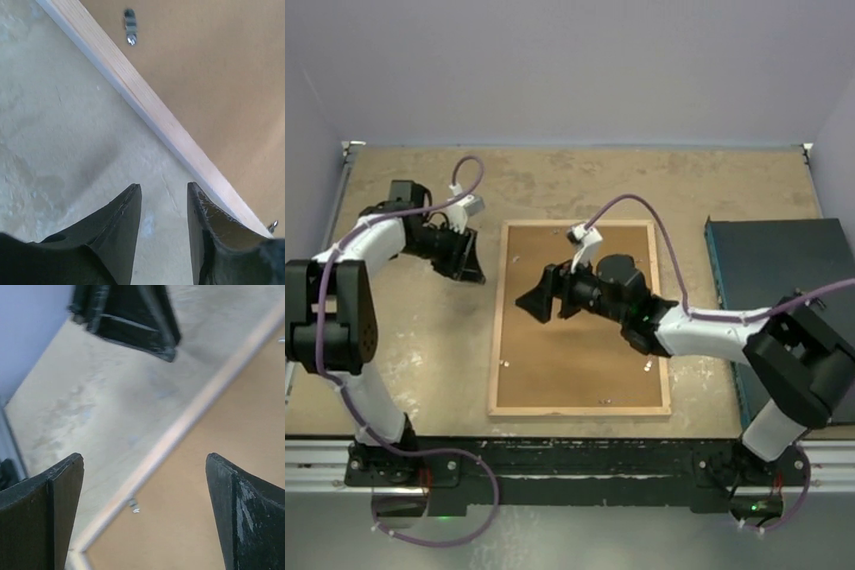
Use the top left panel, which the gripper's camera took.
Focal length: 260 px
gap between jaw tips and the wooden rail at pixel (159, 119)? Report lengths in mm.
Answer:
Something like 58 millimeters.
